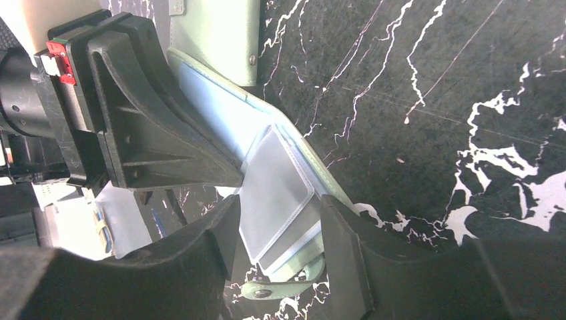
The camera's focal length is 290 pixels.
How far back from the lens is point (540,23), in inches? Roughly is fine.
3 inches.
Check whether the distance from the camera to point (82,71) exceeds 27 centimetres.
No.
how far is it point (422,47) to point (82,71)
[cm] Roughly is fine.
15 centimetres.
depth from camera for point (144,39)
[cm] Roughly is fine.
16 centimetres.
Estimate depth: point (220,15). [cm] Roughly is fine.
17 centimetres.
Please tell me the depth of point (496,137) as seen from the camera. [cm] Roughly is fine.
10 centimetres.
